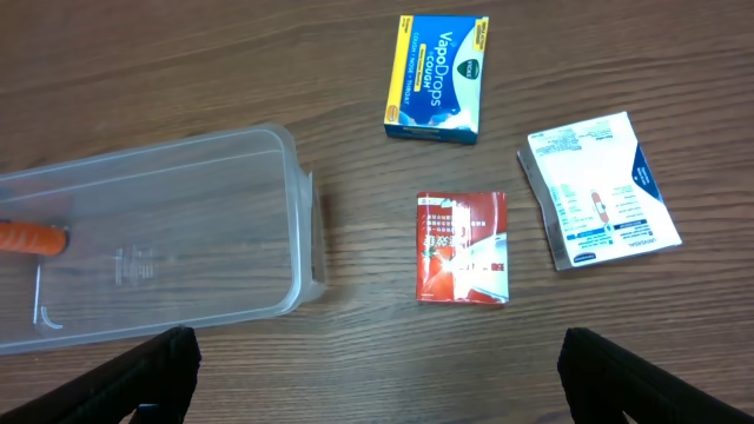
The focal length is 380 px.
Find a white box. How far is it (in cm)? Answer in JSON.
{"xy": [599, 191], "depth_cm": 28.4}
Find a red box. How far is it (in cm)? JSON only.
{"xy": [463, 247], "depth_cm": 29.7}
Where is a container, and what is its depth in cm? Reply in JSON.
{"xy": [178, 224], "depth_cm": 37.3}
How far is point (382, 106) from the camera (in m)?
0.37
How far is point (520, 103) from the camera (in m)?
0.35
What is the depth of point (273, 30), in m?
0.41
